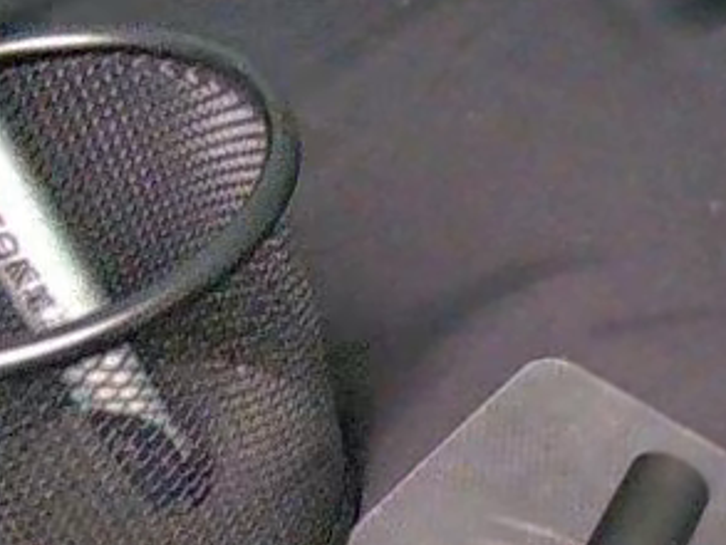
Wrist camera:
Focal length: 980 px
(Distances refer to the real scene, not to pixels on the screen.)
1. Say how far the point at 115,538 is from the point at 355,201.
~0.153 metres
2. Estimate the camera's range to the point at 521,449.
~0.228 metres
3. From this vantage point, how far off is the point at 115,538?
~0.169 metres
